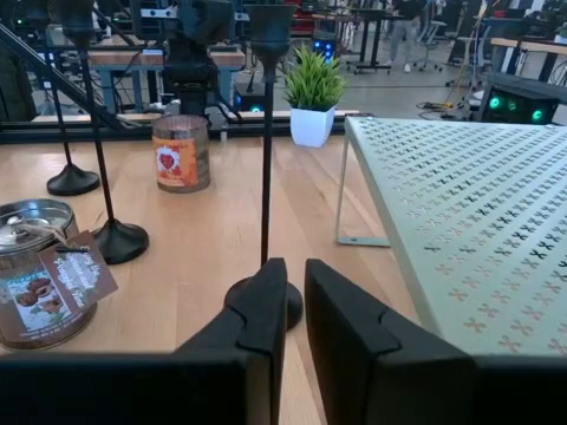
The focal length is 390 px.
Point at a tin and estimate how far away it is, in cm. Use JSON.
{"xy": [34, 324], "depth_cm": 27.4}
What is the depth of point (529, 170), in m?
0.262
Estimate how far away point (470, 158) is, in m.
0.280
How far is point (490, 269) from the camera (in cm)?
16.1
